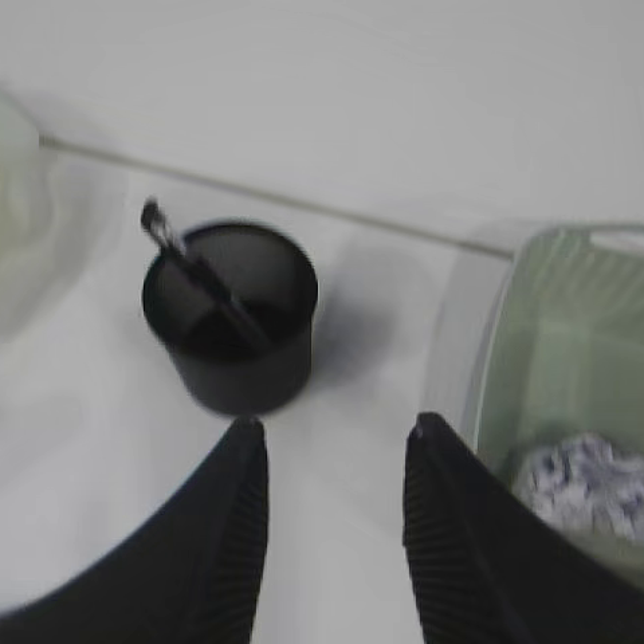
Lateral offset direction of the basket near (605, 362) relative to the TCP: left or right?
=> Right.
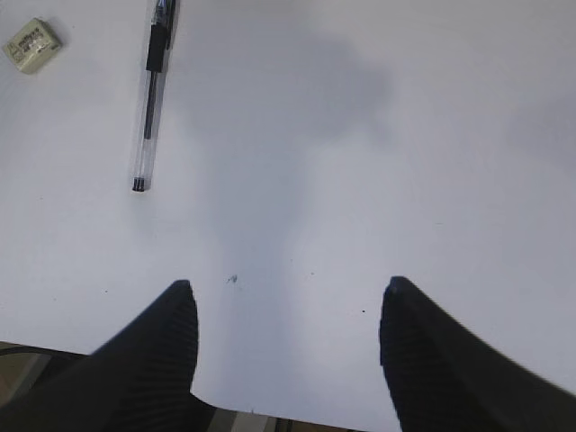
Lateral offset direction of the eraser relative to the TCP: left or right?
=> Left.
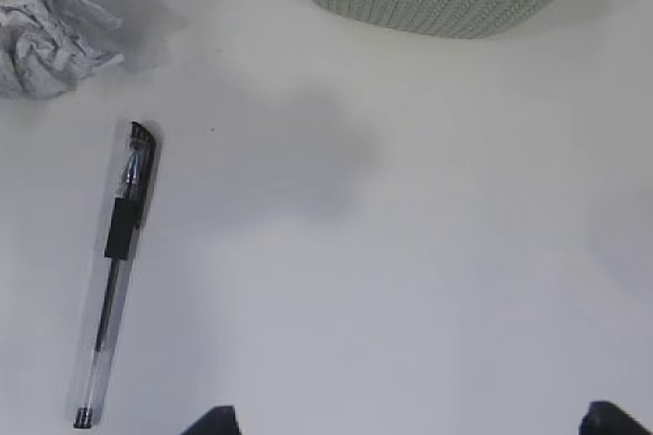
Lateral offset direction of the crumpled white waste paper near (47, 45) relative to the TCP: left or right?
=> Left.
